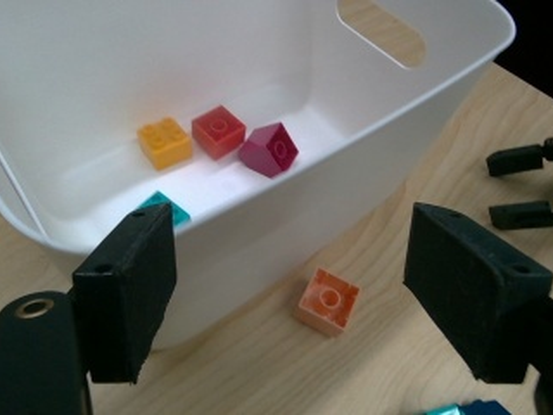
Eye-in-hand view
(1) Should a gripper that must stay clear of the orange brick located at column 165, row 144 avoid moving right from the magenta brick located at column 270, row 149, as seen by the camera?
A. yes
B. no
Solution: B
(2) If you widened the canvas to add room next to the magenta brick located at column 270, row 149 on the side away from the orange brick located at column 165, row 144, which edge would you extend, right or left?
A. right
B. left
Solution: A
